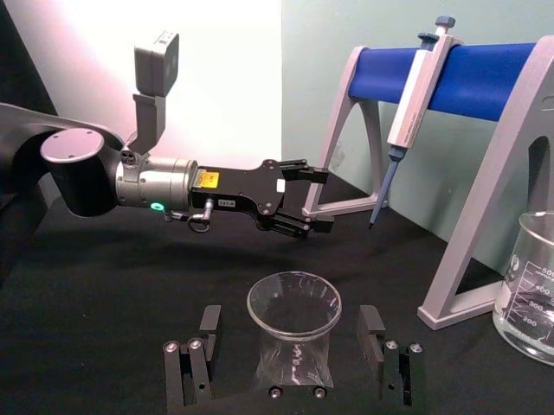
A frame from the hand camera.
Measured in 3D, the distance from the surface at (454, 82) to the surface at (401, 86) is 7.8 cm.
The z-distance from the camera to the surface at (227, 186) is 35.3 cm.
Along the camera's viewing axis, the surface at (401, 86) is 41.7 cm out.
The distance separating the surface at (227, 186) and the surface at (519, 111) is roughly 27.0 cm.
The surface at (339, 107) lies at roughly 52.5 cm from the camera.
